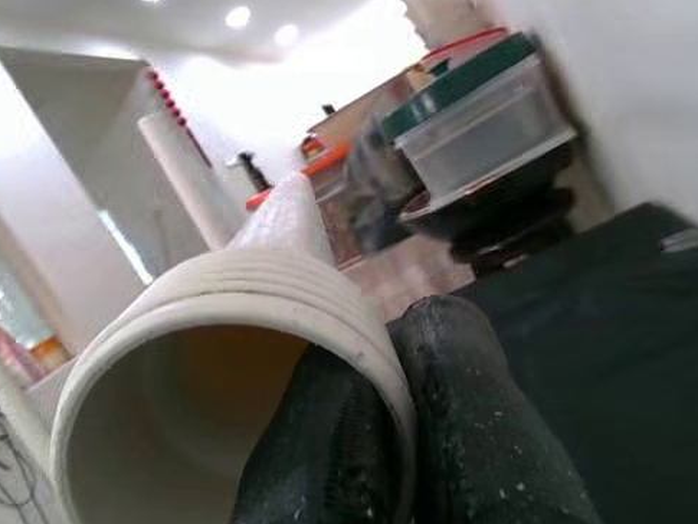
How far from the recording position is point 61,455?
0.228ft

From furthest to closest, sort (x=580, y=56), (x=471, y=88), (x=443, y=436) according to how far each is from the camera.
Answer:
(x=471, y=88)
(x=580, y=56)
(x=443, y=436)

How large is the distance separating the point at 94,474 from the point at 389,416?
0.040 m

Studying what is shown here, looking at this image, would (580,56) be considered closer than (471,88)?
Yes

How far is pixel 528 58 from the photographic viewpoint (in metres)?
1.032

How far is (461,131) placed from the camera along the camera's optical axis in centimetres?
109.1

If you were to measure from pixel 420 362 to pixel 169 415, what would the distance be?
0.157ft

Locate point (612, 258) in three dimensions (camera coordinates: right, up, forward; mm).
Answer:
(365, 5, 816)

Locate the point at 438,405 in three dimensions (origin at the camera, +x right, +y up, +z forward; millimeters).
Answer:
(10, -16, 67)

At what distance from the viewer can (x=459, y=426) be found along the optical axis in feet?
0.206

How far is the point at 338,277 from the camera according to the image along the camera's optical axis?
88 millimetres

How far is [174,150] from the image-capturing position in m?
0.712

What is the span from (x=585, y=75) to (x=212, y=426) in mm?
805

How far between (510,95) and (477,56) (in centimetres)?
9.4

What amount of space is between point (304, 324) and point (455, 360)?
0.020 metres

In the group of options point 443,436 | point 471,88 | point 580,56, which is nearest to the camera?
point 443,436

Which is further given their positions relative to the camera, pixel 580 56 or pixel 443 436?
pixel 580 56

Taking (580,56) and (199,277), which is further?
(580,56)

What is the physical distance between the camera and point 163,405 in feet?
0.322

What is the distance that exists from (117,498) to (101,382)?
0.055 feet

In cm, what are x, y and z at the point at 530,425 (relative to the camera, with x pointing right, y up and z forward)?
(2.0, -1.8, 6.3)

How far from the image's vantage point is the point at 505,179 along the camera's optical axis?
1059 millimetres

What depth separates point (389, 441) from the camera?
67 mm
